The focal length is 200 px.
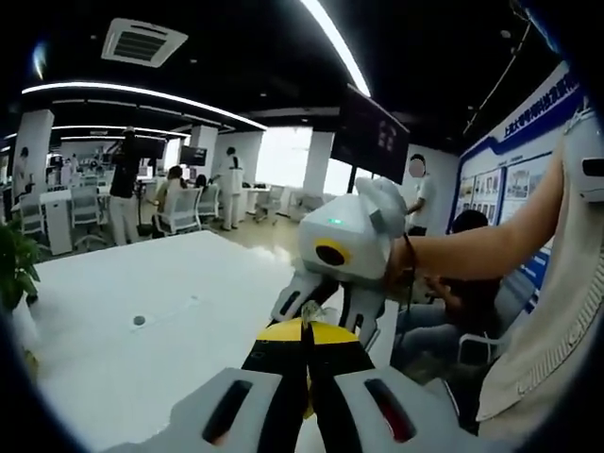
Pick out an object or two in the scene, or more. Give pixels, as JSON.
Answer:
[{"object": "seated person", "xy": [467, 284]}]

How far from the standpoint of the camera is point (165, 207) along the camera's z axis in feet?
6.711

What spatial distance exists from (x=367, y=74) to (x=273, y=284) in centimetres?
293.8

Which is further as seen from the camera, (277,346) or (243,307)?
(243,307)

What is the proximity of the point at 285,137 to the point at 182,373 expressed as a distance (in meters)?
5.802

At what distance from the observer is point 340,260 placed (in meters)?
0.143

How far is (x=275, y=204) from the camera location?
488.7cm

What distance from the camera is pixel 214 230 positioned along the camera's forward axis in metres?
3.514

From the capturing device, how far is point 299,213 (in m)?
5.030

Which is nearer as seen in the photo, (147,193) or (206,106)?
(206,106)

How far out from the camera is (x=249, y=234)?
12.274ft

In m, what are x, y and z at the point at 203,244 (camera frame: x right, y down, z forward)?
(-0.559, 0.100, 0.982)

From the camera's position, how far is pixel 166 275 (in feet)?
2.020

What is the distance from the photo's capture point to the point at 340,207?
0.493 ft

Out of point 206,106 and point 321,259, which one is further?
point 206,106

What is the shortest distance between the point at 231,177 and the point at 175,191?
1.454m

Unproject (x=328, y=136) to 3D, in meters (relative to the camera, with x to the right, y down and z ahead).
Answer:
(0.595, -2.376, 4.875)

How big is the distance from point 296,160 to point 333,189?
1305mm
